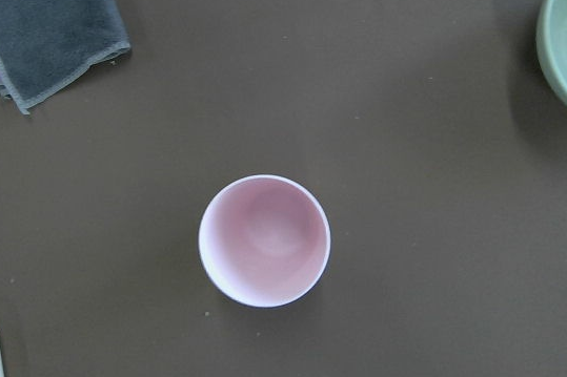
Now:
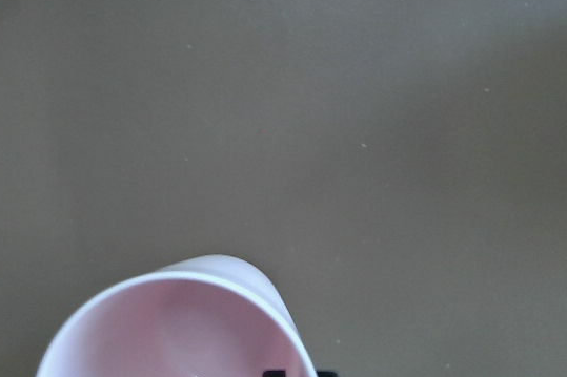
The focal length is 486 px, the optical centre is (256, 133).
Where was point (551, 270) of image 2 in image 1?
[474, 186]
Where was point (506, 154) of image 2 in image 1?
[442, 118]
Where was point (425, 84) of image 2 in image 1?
[390, 80]
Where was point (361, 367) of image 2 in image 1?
[361, 247]
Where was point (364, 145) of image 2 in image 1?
[355, 119]
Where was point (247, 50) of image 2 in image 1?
[283, 70]
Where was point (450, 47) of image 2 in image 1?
[404, 57]
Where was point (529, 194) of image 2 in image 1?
[458, 141]
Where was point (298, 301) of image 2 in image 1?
[322, 212]
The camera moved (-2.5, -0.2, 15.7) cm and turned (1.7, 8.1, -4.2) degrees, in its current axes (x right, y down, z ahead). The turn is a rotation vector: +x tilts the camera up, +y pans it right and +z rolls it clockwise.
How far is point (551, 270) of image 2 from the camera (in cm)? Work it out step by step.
In image 1: (474, 186)
Lens distortion: small
With the camera's turn undone = (474, 186) rotated by (-1.7, -8.1, 4.2) degrees = (392, 210)
Parallax in x = 392 - 551 = -159 px
Pixels from centre = 392 - 256 = 136 px
Depth = (focal length * move right - pixels from centre * move ahead) / parallax = (486 * (-2.5) - 136 * 15.7) / (-159) = (-1215 - 2135.2) / (-159) = -3350.2 / (-159) = 21.1 cm
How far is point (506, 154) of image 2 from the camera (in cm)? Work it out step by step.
In image 1: (442, 118)
Lens distortion: small
With the camera's turn undone = (442, 118) rotated by (-1.7, -8.1, 4.2) degrees = (367, 143)
Parallax in x = 367 - 506 = -139 px
Pixels from centre = 367 - 256 = 111 px
Depth = (focal length * move right - pixels from centre * move ahead) / parallax = (486 * (-2.5) - 111 * 15.7) / (-139) = (-1215 - 1742.7) / (-139) = -2957.7 / (-139) = 21.3 cm
